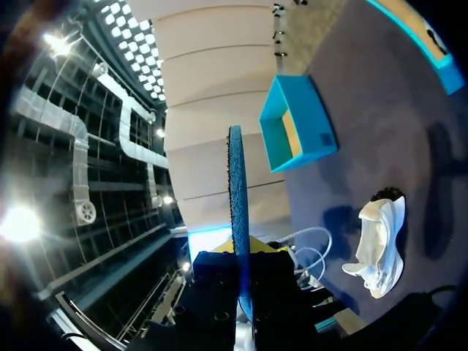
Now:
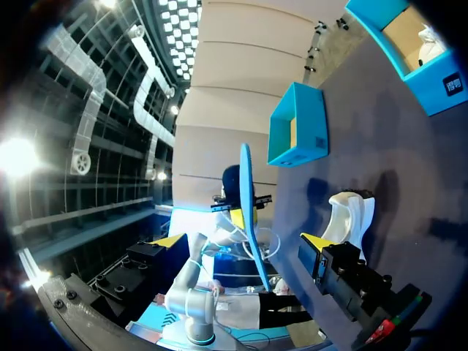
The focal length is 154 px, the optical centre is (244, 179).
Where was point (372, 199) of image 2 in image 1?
[402, 198]
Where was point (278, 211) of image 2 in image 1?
[294, 214]
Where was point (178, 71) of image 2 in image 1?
[152, 94]
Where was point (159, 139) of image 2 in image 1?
[154, 165]
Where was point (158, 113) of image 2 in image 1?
[146, 141]
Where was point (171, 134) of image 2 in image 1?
[164, 157]
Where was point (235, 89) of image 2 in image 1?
[213, 96]
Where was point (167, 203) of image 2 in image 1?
[181, 224]
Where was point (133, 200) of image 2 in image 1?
[147, 231]
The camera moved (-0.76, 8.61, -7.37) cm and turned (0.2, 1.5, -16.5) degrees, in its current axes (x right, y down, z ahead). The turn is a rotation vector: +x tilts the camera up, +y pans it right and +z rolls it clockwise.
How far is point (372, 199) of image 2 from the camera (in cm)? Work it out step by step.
Match in image 1: (402, 198)
Lens distortion: too large to triangulate
Depth by eye ≈ 28.0 cm
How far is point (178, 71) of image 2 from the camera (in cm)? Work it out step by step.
Match in image 1: (152, 94)
Lens distortion: too large to triangulate
Depth by eye ≈ 460.0 cm
